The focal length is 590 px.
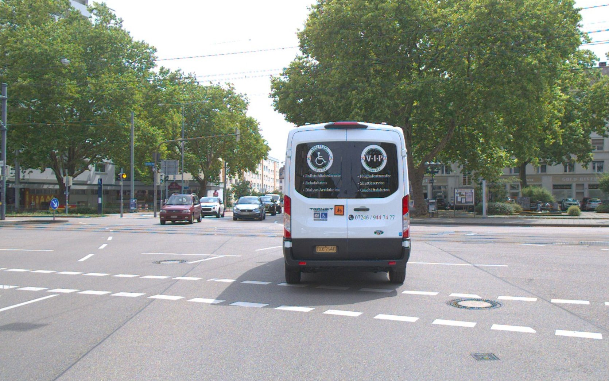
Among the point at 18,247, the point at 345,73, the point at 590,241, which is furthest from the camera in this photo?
the point at 345,73

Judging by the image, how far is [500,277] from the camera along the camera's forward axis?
10218 mm

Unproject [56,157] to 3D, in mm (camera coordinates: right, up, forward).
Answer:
(-27097, 3407, 65440)

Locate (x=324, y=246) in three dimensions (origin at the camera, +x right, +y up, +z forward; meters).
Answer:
(0.29, -0.78, 8.60)

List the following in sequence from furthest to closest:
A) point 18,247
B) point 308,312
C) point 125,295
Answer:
point 18,247 > point 125,295 > point 308,312

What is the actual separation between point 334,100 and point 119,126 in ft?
85.6

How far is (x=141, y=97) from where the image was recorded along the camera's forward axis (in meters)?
58.4

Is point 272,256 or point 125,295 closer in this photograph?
point 125,295

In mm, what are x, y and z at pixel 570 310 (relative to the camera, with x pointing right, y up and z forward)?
(3351, -1446, 7312)

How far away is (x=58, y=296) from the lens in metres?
9.26

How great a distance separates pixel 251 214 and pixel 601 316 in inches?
1162

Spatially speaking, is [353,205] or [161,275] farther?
[161,275]

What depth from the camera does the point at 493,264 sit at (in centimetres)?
1182

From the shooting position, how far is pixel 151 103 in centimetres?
6661

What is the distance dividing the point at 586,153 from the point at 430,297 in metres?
71.8

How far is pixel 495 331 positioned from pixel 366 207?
111 inches

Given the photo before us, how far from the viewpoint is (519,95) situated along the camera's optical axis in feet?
121

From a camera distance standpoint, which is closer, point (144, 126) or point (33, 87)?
point (33, 87)

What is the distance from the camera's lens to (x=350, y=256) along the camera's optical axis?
861 cm

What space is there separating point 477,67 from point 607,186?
1812 centimetres

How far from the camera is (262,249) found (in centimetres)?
1575

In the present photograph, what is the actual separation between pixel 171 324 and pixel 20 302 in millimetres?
3210

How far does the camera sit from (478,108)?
39685 millimetres
